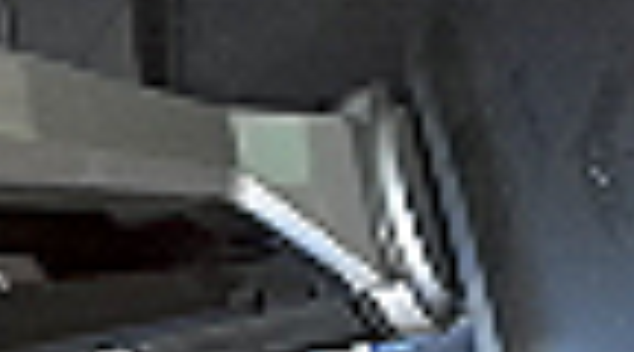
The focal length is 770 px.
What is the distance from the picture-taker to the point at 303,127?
12.03 inches

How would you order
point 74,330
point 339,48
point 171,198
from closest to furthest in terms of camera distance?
point 74,330 < point 171,198 < point 339,48

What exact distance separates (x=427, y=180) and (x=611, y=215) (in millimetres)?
94

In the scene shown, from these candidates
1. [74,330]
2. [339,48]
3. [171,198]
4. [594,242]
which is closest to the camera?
[74,330]

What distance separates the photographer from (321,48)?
487 mm

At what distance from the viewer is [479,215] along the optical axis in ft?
1.312

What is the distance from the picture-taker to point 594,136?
382mm

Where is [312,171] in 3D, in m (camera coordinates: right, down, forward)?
(-0.001, -0.002, 0.302)

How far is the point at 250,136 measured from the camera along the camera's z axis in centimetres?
27.8

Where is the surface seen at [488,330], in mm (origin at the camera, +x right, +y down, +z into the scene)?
(82, 73, 360)

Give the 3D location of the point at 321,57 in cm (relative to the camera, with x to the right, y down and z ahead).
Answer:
(0.3, -7.5, 48.5)

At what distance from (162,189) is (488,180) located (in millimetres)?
214

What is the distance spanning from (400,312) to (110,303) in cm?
16.7

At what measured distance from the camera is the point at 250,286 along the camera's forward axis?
26.9cm

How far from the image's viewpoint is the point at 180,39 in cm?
54.2

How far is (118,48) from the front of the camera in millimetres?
525

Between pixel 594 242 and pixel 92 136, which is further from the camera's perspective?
pixel 594 242

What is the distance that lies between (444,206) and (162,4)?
11.05 inches

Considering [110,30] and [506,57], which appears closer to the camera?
[506,57]

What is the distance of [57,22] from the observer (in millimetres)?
554

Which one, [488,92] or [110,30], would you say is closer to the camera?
[488,92]
